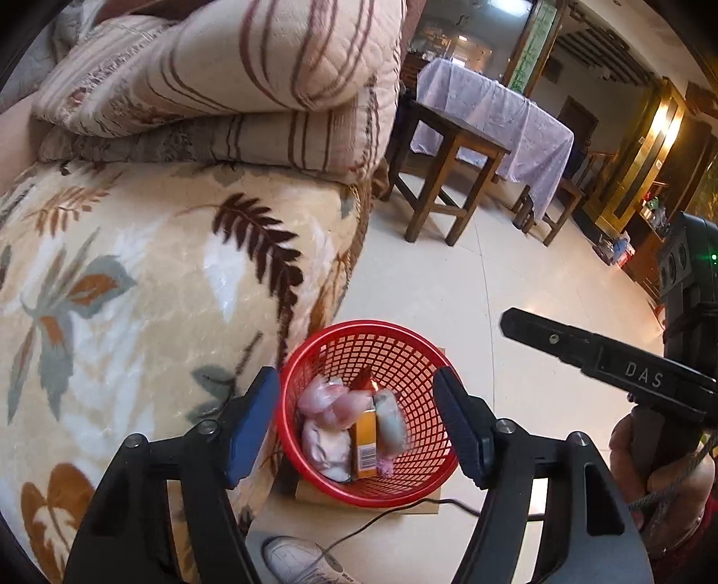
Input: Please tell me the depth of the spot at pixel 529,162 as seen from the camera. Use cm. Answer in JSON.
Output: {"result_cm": 123.9}
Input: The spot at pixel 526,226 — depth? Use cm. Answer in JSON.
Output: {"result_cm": 150.2}
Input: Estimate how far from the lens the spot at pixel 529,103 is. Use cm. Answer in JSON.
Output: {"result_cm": 99.8}
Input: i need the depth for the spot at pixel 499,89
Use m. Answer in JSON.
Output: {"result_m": 1.005}
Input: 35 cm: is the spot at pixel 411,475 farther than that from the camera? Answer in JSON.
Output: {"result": false}
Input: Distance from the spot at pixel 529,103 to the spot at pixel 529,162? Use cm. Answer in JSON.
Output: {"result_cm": 36.3}
